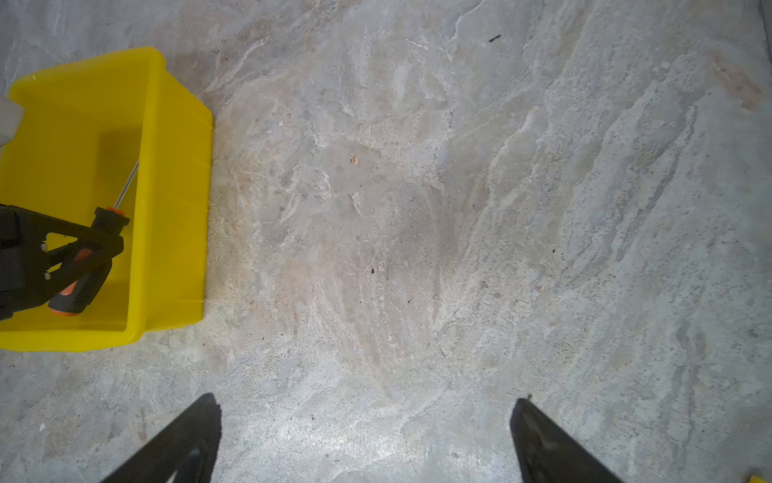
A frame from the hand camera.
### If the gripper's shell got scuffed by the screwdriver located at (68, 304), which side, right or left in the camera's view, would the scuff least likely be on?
right

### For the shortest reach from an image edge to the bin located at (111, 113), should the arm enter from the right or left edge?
left

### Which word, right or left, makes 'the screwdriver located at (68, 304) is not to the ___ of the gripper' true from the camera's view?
right

